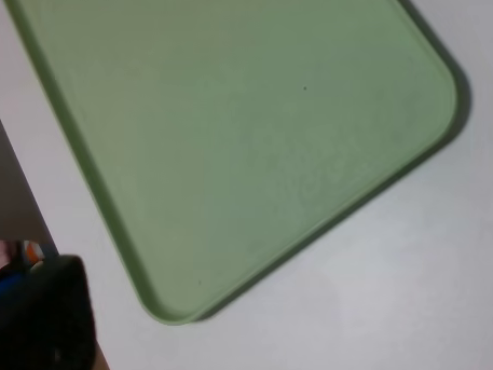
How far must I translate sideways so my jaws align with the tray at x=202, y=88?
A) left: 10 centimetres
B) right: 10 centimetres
A
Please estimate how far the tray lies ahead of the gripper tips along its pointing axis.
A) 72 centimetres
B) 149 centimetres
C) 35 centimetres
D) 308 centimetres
C
